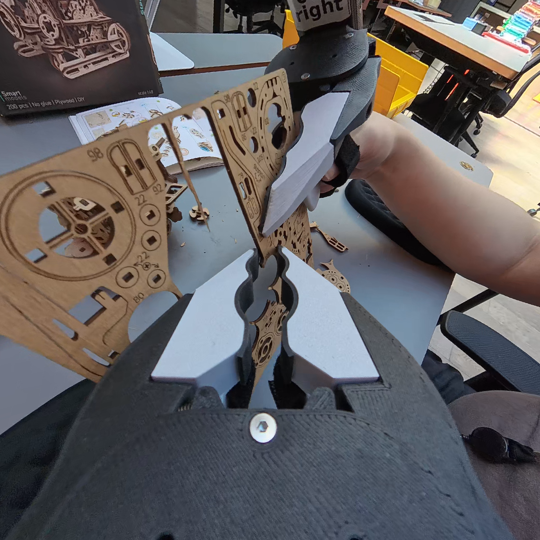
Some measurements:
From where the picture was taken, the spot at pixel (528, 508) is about 20 centimeters away.
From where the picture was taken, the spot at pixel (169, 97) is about 38 centimeters away.
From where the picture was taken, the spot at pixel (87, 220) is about 7 centimeters away.
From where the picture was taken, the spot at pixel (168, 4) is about 277 centimeters away.
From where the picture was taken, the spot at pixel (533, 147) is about 353 centimeters away.
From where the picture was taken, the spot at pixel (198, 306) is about 9 centimeters away.
